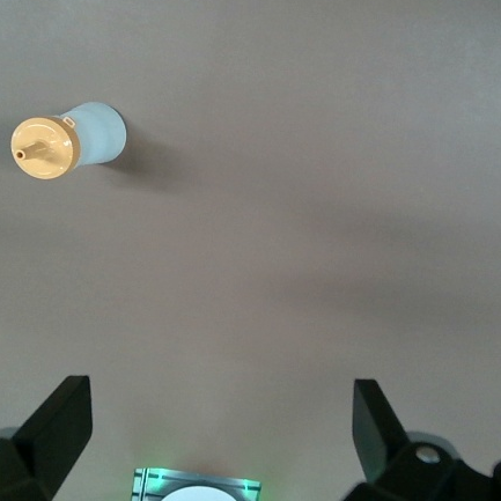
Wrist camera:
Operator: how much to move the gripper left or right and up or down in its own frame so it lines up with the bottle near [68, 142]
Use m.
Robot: left 0.146, up 0.104
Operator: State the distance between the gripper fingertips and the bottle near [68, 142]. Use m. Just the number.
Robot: 0.294
